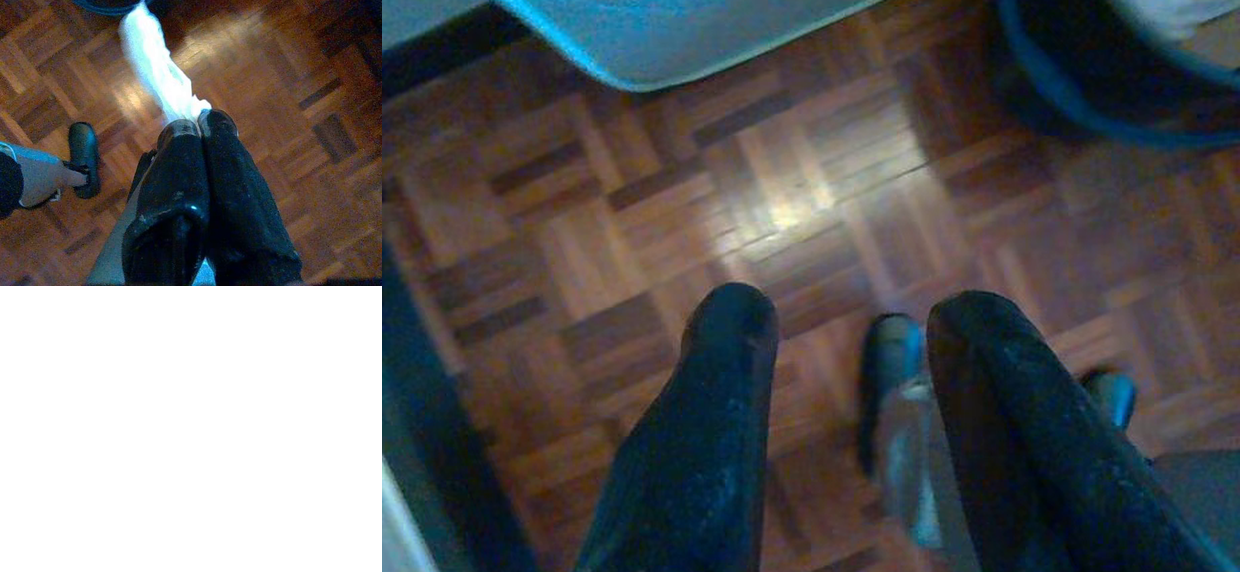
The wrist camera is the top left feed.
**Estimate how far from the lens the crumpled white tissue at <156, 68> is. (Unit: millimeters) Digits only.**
110

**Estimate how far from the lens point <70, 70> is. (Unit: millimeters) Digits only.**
612

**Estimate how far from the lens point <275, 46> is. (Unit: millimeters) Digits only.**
626

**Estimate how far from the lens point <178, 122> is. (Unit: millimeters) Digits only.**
81

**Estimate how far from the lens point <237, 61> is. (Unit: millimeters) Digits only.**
626

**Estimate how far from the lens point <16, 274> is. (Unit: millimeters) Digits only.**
684

